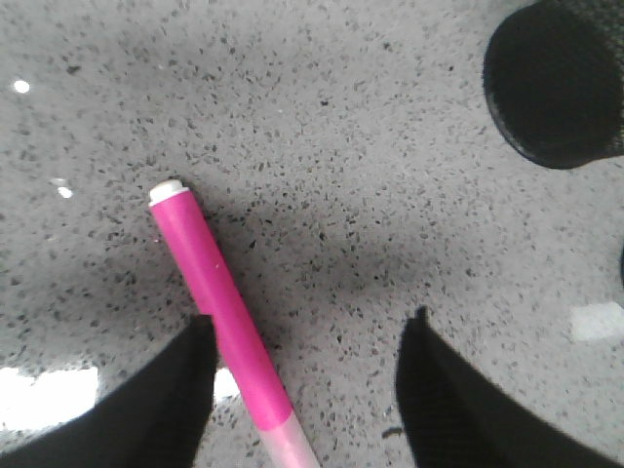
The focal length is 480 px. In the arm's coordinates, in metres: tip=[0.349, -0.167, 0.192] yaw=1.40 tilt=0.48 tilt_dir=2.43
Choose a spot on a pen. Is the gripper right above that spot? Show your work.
Pen: at (219, 307)
Where the gripper would land: (253, 303)
Gap right in the image ≈ -0.015 m
Gap up in the image ≈ 0.000 m
Image right, in the arm's axes = (cos(yaw), sin(yaw)) = (cos(1.40), sin(1.40)) = (0.170, 0.985)
Image up, in the arm's axes = (-sin(yaw), cos(yaw)) = (-0.985, 0.170)
Move = gap right · image right + gap up · image up = -0.015 · (0.170, 0.985) + 0.000 · (-0.985, 0.170) = (-0.003, -0.015) m
New position = tip + move = (0.349, -0.167) + (-0.003, -0.015) = (0.346, -0.182) m
Distance to move = √((-0.003)² + (-0.015)²) = 0.015 m
Lined up (within 0.02 m)? 0.015 < 0.02, so yes
